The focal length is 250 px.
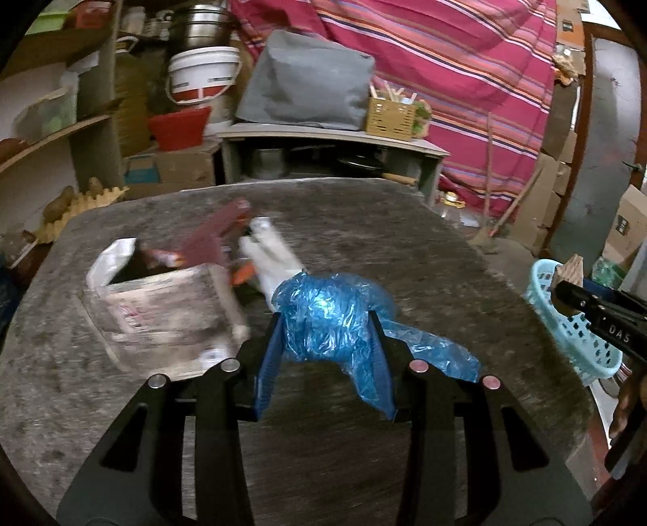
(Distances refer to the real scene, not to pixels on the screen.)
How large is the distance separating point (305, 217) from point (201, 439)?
13.19 inches

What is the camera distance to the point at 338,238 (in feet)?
1.06

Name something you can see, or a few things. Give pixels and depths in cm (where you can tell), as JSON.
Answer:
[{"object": "dark red wrapper", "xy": [214, 231], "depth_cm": 22.2}, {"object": "grey table", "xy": [424, 259], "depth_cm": 29.8}, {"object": "printed paper bag", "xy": [170, 315]}, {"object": "crumpled blue plastic bag", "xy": [331, 319], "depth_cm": 11.1}, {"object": "white plastic bag", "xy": [275, 259], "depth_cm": 21.0}]

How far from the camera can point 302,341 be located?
0.11m

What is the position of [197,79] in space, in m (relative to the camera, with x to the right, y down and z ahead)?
(-0.468, -0.663, 0.664)

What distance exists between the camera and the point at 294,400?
0.514 feet

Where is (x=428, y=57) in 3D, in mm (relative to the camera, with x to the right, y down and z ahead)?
(491, -934, 806)

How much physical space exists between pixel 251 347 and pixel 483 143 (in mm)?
1508

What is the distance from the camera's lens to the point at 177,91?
2.245 feet

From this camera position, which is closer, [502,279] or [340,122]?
[502,279]

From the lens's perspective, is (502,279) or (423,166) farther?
(423,166)

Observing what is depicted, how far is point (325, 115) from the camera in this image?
0.75m

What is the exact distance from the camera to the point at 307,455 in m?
0.12

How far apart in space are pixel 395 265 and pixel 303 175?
741 mm

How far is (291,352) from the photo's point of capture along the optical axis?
11.3 cm

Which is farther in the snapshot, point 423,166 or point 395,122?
point 423,166

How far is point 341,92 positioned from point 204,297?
0.80 meters

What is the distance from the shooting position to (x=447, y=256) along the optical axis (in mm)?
306
